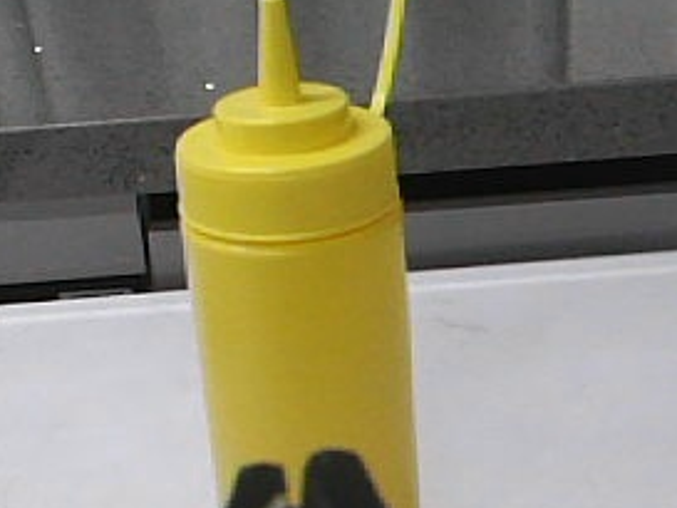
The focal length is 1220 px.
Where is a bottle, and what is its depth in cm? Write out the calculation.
Location: (291, 214)
Edges: (189, 285), (404, 267)
Size in the image = sqrt((404 - 189)**2 + (285 - 267)**2) = 216 px
Actual size ~ 5.9 cm
Depth = focal length * actual size / size in the image = 1220 * 5.9 / 216 = 33.3 cm
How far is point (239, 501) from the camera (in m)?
0.102
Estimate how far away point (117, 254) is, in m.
0.640
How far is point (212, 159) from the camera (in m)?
0.322
